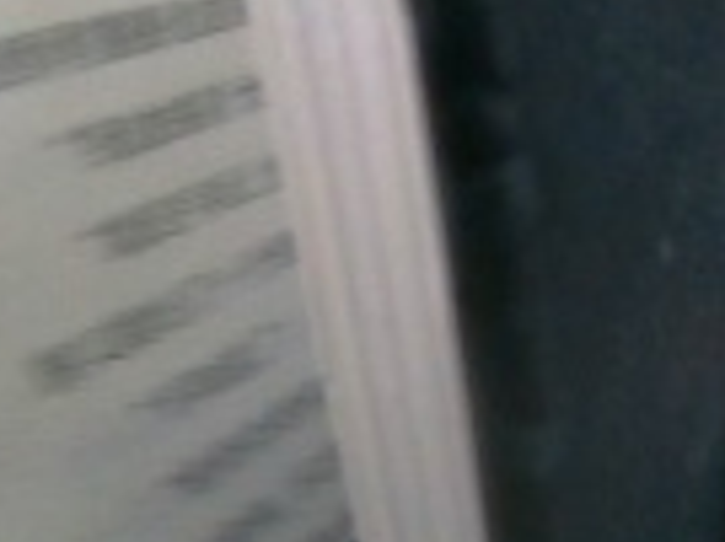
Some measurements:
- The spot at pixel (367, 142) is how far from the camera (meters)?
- 0.051 m
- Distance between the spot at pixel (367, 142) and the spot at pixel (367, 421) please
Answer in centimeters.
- 1.4 cm
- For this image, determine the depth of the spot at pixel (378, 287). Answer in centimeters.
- 5.4 cm
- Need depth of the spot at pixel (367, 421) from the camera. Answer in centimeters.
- 5.6 cm
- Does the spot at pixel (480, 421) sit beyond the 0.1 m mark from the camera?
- no
